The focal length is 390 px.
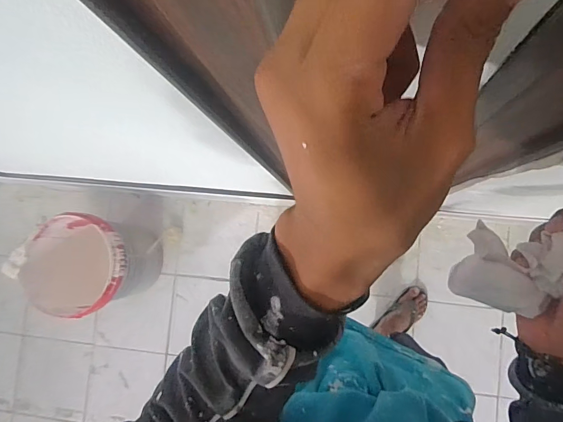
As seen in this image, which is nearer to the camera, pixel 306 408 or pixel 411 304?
pixel 306 408

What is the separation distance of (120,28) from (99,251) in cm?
149.2

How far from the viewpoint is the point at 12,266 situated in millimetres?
1300

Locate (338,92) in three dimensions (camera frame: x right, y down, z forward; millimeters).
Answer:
(16, -32, 104)

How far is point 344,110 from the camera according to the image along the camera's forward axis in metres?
0.107

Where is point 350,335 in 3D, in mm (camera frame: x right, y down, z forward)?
(101, 182, 563)

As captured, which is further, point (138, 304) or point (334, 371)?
point (138, 304)

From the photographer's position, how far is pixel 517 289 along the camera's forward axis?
31.4 cm

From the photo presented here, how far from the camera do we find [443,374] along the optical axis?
56.0 centimetres

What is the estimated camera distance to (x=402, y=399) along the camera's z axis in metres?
0.355

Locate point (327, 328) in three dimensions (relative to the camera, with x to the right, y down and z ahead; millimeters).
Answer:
(26, 65, 213)

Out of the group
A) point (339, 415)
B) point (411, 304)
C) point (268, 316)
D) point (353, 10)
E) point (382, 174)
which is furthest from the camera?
point (411, 304)

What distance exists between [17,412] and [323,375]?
184.4 cm

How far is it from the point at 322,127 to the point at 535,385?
32.5 centimetres

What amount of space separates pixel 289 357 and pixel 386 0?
15.9 centimetres

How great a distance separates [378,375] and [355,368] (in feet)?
0.093

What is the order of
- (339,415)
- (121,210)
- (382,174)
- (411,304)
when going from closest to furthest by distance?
(382,174) < (339,415) < (411,304) < (121,210)

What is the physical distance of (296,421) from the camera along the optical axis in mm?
325

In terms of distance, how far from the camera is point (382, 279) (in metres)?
1.490

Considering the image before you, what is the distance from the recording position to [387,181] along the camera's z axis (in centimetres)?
12.9

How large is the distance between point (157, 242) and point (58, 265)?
34.4cm

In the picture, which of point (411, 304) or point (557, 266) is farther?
point (411, 304)

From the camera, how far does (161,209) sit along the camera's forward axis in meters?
1.622
